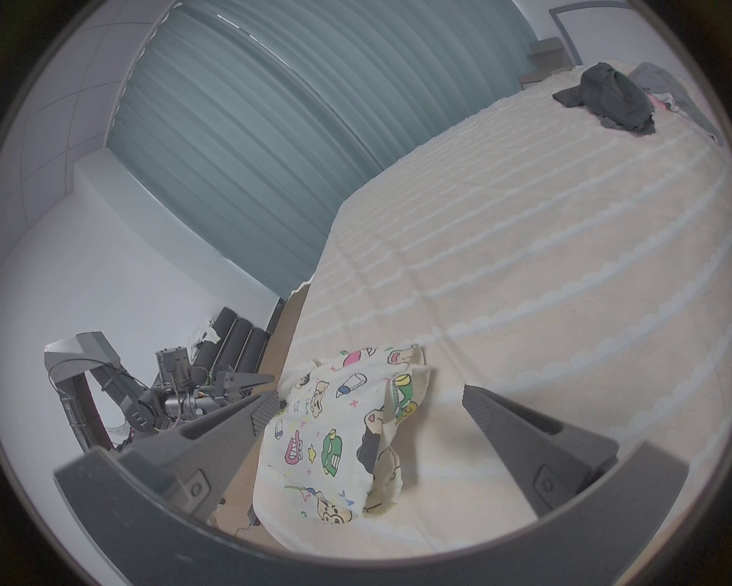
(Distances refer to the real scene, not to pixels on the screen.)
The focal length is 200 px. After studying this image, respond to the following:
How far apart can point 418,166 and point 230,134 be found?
4.617 feet

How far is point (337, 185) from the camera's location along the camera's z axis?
4.531ft

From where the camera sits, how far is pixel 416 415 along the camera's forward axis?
19.7 cm

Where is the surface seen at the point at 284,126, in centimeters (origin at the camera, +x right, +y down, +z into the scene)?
(-55.9, -114.4, 104.9)

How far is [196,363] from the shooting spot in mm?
1232

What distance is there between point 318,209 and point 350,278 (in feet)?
4.112

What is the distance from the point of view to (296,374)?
0.414 metres

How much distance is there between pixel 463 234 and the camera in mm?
326

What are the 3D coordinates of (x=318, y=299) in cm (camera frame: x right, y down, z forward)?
(-13.8, 1.9, 57.4)

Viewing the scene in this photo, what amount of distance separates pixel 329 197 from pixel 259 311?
1336mm

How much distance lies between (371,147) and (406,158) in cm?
37.3

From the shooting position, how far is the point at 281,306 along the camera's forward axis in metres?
2.183

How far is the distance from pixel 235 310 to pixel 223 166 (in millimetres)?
1293

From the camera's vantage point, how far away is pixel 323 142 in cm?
114.6

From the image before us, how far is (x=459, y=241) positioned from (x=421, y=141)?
1266mm

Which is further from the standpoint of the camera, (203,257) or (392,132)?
(203,257)

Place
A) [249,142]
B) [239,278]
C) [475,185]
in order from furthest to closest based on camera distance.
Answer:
1. [239,278]
2. [249,142]
3. [475,185]

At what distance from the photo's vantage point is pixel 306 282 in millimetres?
2103

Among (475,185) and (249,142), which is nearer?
(475,185)

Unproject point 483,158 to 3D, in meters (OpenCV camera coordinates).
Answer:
(0.331, -0.377, 0.436)

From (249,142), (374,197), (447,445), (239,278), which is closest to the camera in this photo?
(447,445)

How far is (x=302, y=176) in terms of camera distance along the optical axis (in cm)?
132.1

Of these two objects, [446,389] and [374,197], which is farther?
[374,197]
